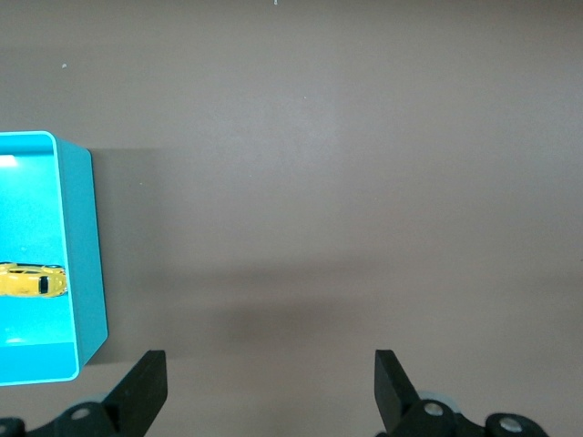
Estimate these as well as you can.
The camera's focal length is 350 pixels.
[INFO] depth reading for the surface at (469, 128): 0.560 meters
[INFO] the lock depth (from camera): not in this picture
[INFO] depth to the bin: 0.484 meters
